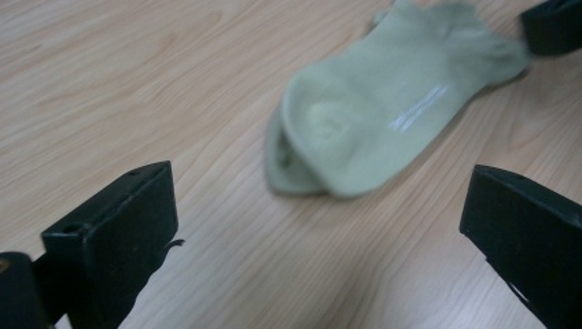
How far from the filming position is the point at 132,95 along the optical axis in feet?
0.616

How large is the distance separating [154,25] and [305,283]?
0.217 metres

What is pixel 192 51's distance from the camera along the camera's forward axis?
0.692ft

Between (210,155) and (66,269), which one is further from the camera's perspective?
(210,155)

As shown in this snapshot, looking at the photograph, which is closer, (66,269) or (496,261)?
(66,269)

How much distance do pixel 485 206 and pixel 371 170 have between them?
80mm

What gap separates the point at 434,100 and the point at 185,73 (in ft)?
0.533

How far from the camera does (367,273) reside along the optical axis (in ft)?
0.431

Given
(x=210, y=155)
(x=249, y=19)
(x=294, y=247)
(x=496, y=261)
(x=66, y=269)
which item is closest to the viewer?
(x=66, y=269)

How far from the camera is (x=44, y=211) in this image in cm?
14.6

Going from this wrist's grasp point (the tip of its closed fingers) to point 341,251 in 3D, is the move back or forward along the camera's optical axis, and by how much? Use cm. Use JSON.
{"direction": "forward", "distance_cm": 2.3}

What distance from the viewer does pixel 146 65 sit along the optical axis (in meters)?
0.203

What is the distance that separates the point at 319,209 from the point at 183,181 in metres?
0.071

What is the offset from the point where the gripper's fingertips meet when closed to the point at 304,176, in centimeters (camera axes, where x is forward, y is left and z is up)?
(4.3, 0.3, 0.2)

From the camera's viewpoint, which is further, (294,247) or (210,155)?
(210,155)

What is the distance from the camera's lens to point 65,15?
234 mm

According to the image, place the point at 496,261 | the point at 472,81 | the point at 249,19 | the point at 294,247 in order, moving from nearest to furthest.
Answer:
the point at 496,261, the point at 294,247, the point at 472,81, the point at 249,19

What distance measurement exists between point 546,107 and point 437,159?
0.289 ft

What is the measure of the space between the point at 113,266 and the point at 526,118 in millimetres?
220

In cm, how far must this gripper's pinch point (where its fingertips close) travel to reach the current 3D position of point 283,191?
4.2

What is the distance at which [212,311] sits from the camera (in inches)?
4.84

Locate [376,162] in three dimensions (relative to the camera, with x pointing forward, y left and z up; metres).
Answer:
(0.162, -0.047, 0.001)

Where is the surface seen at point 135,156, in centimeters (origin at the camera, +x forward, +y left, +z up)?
(16.3, 8.5, 0.4)

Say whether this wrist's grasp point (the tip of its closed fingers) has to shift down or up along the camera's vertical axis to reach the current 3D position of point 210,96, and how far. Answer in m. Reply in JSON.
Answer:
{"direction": "up", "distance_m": 0.050}

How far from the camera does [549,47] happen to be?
0.163m

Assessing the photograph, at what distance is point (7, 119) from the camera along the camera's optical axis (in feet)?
0.584

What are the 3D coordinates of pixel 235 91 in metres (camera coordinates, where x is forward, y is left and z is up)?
(0.190, 0.036, 0.047)
